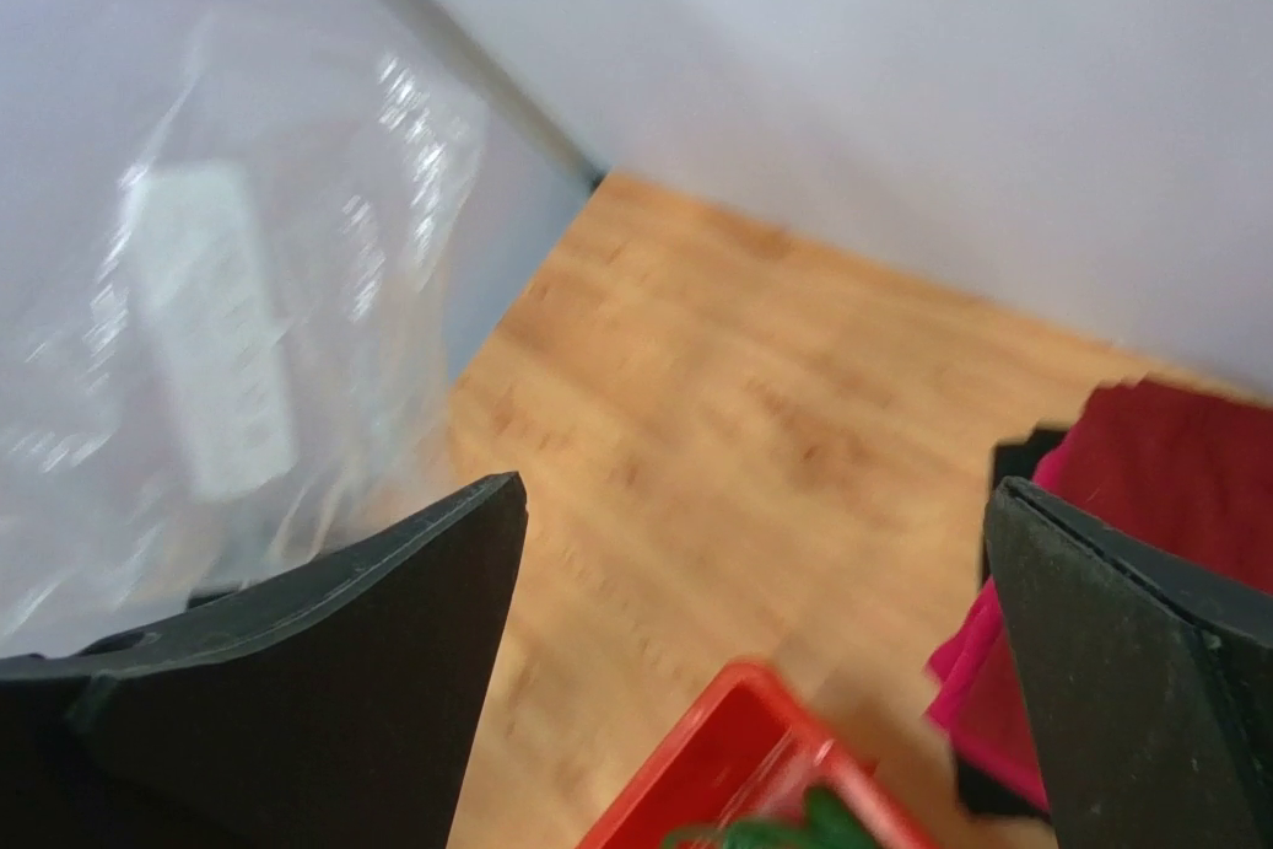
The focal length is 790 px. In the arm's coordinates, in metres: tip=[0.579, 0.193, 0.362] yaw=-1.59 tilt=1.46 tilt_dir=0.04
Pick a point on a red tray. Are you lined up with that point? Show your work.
Red tray: at (748, 748)
Where the gripper would land if lowered straight down: (1058, 755)
Offset right in the image ≈ -0.165 m
Offset up in the image ≈ 0.012 m
Image right, in the arm's axes = (cos(yaw), sin(yaw)) = (cos(-1.59), sin(-1.59)) = (-0.019, -1.000)
Image up, in the arm's axes = (-sin(yaw), cos(yaw)) = (1.000, -0.019)
Move = offset right × image right + offset up × image up = -0.165 × (-0.019, -1.000) + 0.012 × (1.000, -0.019) = (0.015, 0.165) m
New position = tip + move = (0.579, 0.193) + (0.015, 0.165) = (0.594, 0.358) m
Distance to move = √(0.015² + 0.165²) = 0.166 m
Lined up (within 0.02 m)? 0.166 ≥ 0.02, so no
